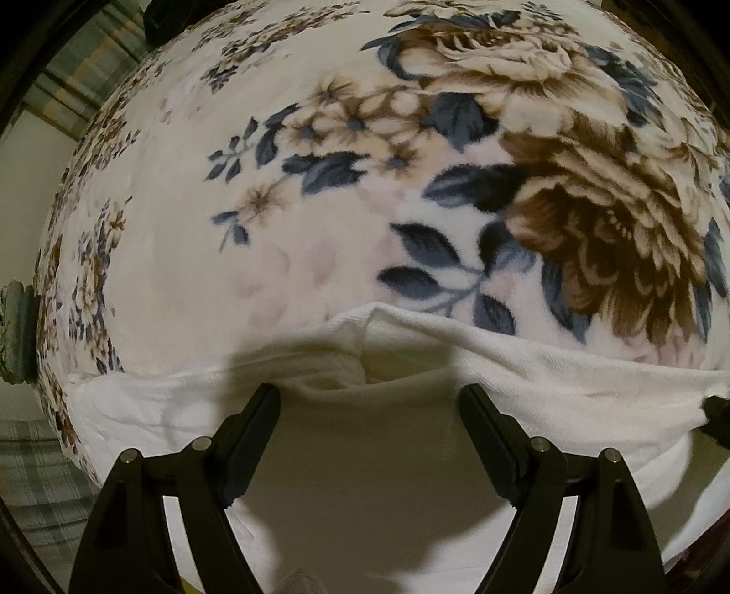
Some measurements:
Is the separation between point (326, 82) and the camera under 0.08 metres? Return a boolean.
false

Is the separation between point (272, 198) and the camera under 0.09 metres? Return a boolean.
false

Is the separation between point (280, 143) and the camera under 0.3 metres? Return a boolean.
true

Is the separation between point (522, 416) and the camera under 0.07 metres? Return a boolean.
false

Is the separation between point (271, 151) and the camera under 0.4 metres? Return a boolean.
true

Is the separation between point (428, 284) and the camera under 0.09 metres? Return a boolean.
false

